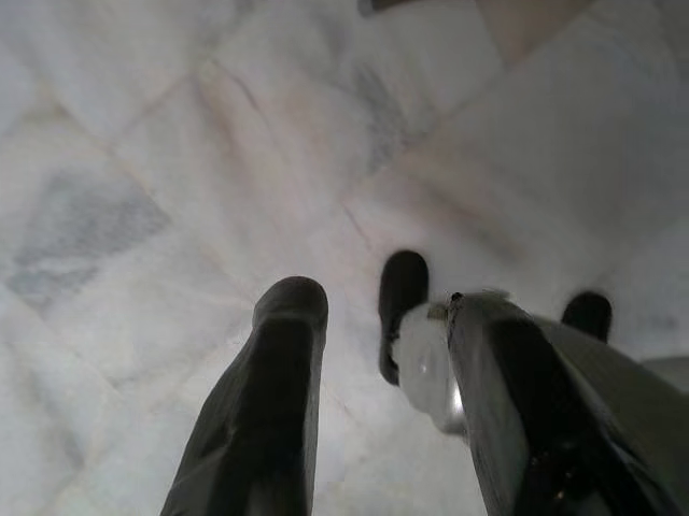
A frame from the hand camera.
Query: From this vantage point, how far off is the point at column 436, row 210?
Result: 64.7cm
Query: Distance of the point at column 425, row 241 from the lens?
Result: 65.2cm
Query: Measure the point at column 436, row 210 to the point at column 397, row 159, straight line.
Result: 9.4cm
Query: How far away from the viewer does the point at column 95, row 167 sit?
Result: 65.5cm
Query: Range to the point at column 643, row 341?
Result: 65.8cm
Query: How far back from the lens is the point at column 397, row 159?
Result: 64.3cm
